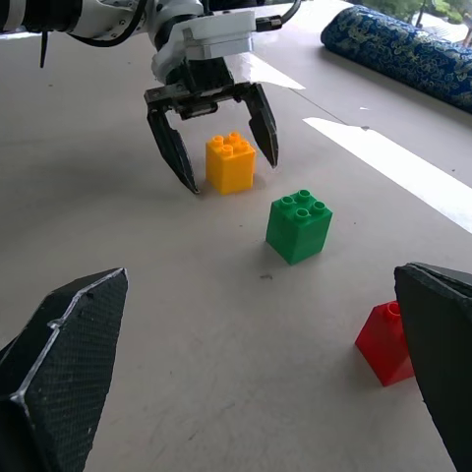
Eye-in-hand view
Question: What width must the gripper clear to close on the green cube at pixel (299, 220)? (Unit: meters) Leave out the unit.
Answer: 0.050

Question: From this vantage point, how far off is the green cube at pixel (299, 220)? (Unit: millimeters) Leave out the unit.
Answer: 258

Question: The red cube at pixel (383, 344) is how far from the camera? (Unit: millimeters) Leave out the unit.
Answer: 210

